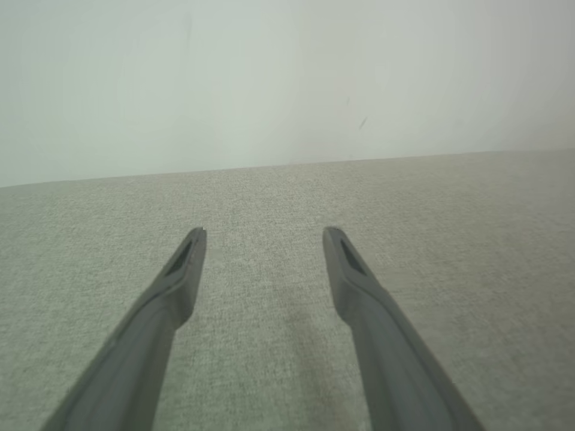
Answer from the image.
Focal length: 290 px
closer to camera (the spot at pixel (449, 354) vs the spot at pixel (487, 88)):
spot at pixel (449, 354)
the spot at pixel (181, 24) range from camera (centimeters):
37.9
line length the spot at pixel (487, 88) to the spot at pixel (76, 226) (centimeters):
63.3
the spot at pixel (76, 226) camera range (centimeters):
19.6
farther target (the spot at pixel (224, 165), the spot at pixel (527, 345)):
spot at pixel (224, 165)
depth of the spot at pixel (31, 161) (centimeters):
40.7
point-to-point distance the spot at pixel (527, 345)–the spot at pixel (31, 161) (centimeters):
58.5
